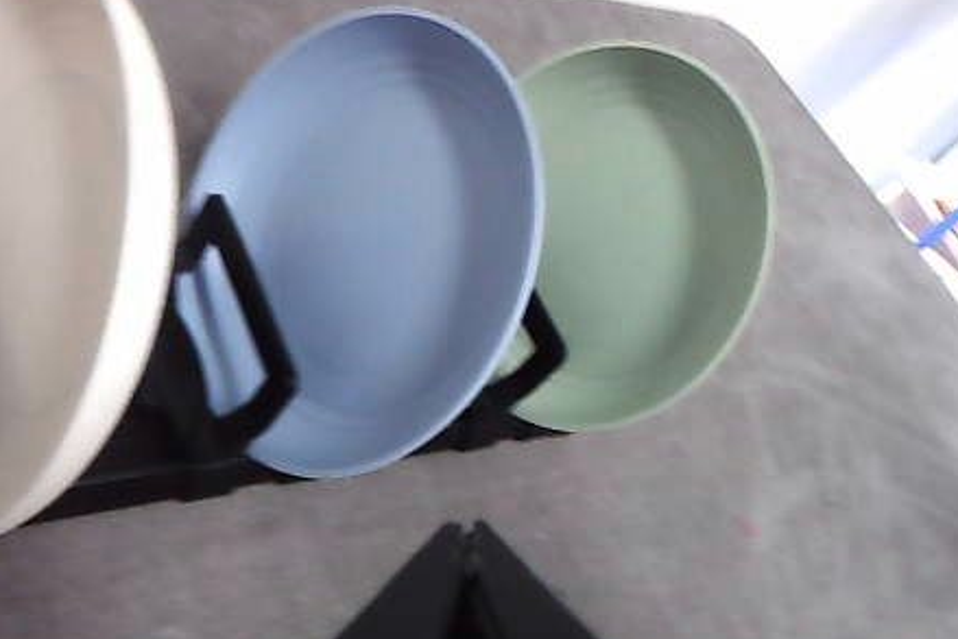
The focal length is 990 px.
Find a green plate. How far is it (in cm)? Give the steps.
Location: (657, 212)
Endpoints: (640, 414), (648, 46)
Span in the image = √((648 − 640)² + (414 − 46)²) = 368 px
True span ≈ 18.3 cm
Distance = focal length × true span ÷ span in the image = 990 × 18.3 ÷ 368 = 49.2 cm
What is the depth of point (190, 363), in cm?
44.7
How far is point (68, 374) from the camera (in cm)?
29.4
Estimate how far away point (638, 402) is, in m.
0.474
